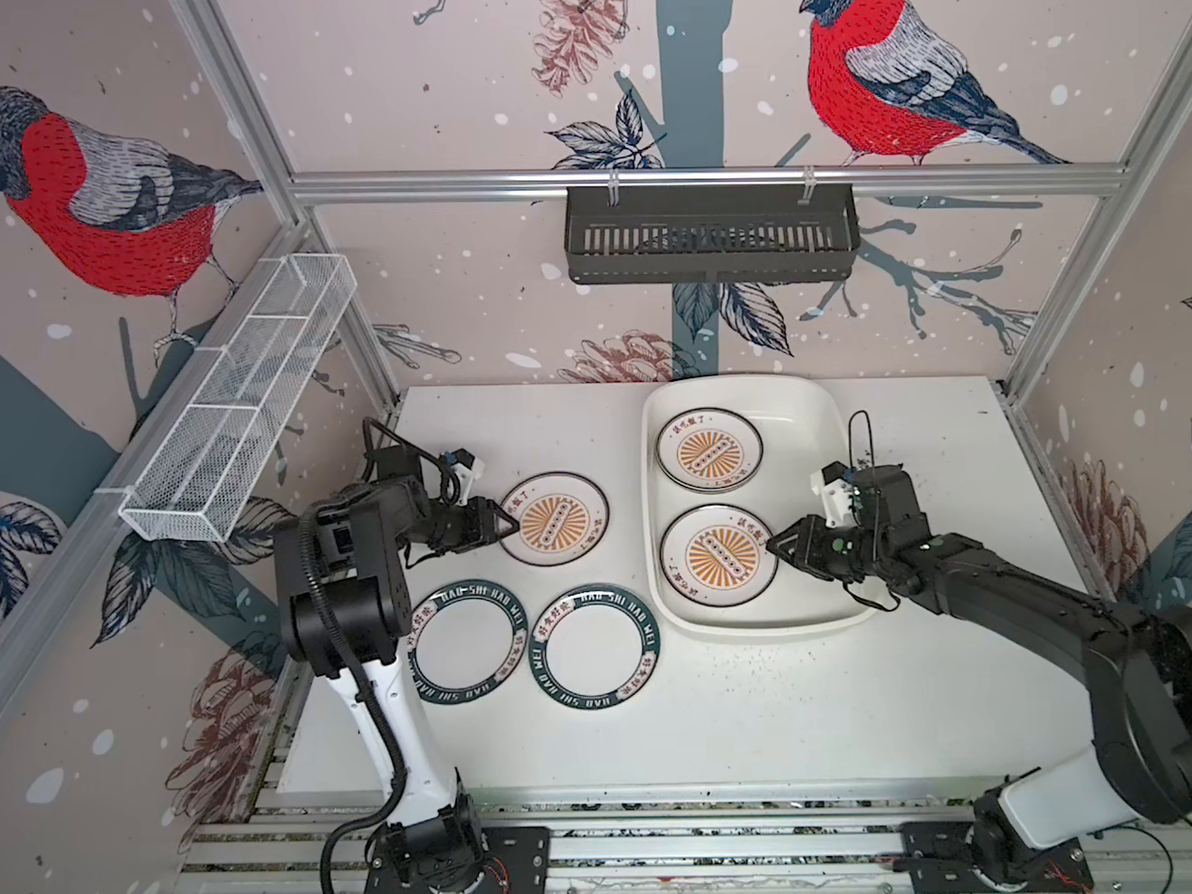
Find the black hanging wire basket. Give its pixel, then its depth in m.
(612, 235), 0.956 m
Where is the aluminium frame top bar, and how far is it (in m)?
(306, 184), 0.944 m
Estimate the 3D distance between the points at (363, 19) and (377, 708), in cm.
80.3
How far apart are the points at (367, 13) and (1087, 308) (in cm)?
113.2
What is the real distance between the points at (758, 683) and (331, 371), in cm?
85.1
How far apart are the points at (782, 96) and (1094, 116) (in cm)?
42.7
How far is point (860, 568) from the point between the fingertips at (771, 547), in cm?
15.3
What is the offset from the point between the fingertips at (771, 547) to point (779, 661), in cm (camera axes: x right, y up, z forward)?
1.3, -15.9, 1.0
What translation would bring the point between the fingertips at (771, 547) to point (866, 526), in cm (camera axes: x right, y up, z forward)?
8.3, 4.8, -15.6
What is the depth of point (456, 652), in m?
0.91
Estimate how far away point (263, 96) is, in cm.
86.6
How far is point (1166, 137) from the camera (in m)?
0.88
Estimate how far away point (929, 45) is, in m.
0.84
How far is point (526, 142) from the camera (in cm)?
92.8
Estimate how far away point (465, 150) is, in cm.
93.2
